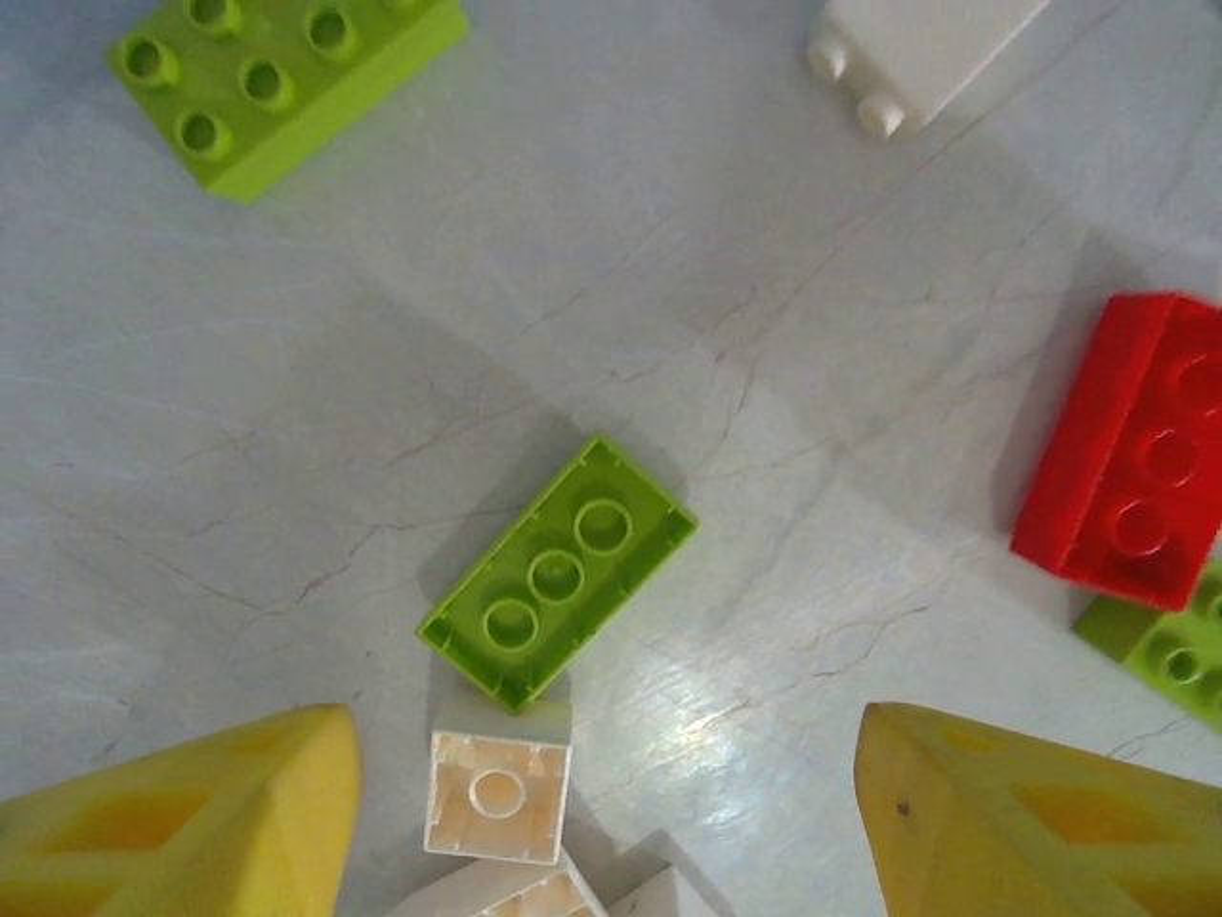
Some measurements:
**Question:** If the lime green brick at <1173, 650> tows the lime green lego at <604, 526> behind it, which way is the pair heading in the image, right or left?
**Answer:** right

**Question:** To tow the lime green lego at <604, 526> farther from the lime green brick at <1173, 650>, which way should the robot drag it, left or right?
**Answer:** left

